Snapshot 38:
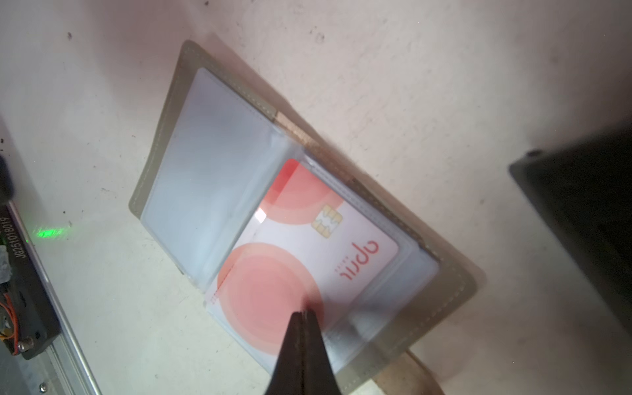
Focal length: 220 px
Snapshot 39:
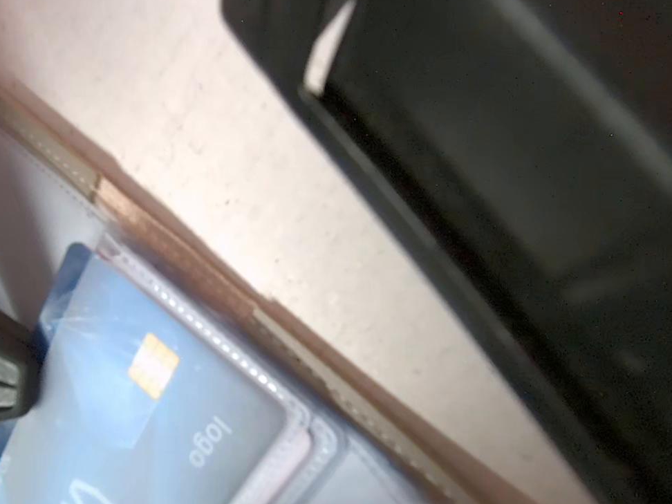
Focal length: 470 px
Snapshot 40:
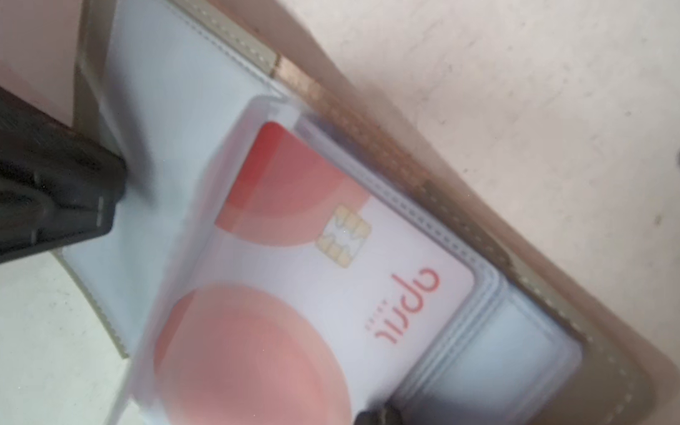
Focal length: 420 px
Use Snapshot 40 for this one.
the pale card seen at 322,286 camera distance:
9.6 centimeters
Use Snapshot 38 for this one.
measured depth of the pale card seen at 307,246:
9.0 centimeters
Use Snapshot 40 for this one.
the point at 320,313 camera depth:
9.7 centimeters
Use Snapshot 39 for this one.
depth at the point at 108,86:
9.5 centimeters
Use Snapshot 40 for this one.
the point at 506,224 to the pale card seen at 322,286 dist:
4.2 centimeters
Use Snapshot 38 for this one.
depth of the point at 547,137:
7.0 centimeters
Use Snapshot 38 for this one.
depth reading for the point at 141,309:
16.1 centimeters
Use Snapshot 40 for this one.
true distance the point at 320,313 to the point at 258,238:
2.2 centimeters
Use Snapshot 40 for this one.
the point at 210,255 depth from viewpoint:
10.7 centimeters
